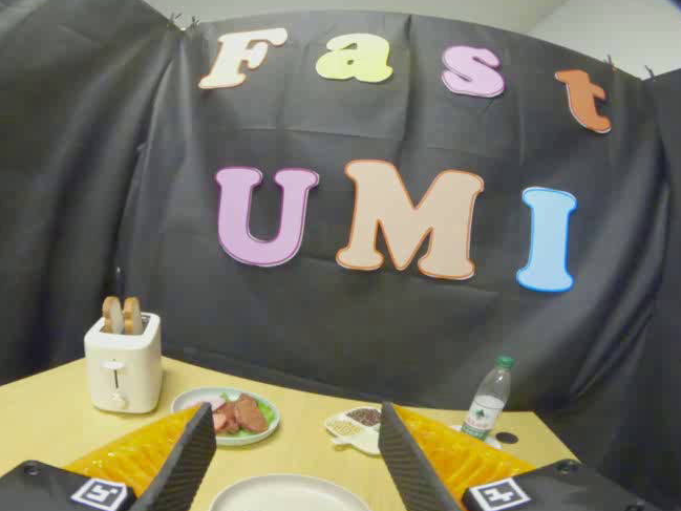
Query: 900 mm: is the small divided dish at (357, 426) farther than that from the camera?
[A] No
[B] Yes
Result: [A] No
Query: 700 mm: is the white plate at (293, 508) farther than that from the camera?
[A] No
[B] Yes
Result: [A] No
Query: 400 mm: is point (33, 219) farther than that from the camera?
[A] No
[B] Yes
Result: [B] Yes
Query: 730 mm: is the white toaster at (123, 361) farther than that from the camera?
[A] No
[B] Yes
Result: [A] No
